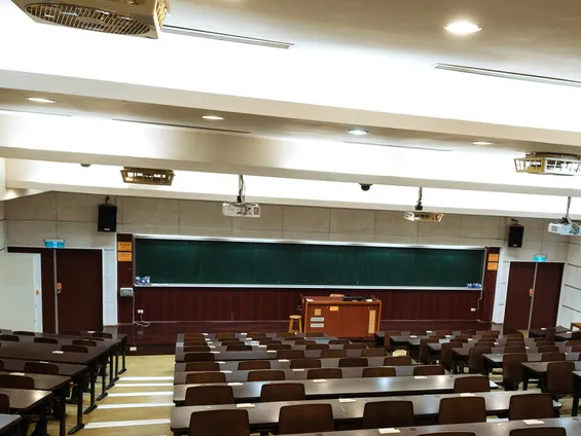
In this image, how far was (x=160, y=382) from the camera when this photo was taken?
451 inches

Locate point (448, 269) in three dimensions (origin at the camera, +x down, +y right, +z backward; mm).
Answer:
(1674, 5135, -17847)

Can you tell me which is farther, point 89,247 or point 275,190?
point 89,247

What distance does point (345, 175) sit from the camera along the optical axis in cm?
856

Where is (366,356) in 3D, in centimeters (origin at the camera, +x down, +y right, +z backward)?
(251, 140, -1020)

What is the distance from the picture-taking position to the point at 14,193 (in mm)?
12733

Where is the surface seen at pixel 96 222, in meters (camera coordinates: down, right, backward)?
(0.17, -5.02, -16.83)

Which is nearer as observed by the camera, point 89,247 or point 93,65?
point 93,65

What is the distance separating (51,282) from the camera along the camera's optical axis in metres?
16.9

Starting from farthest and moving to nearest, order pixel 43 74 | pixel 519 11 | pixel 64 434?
pixel 64 434 > pixel 43 74 > pixel 519 11

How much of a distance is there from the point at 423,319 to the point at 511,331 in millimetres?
2999

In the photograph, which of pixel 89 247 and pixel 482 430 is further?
pixel 89 247

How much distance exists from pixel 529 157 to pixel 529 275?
532 inches

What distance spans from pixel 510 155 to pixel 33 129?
639 cm

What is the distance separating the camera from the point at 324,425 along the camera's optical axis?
5.25m

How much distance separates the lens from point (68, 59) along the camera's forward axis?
4.90 m

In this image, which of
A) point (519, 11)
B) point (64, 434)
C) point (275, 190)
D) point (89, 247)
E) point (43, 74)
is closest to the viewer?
point (519, 11)

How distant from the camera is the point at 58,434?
8.12 m

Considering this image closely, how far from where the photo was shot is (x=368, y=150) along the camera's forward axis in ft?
28.0

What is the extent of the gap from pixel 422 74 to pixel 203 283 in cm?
1320

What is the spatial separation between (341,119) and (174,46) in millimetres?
1416

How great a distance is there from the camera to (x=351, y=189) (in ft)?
42.2

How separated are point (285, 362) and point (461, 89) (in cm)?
512
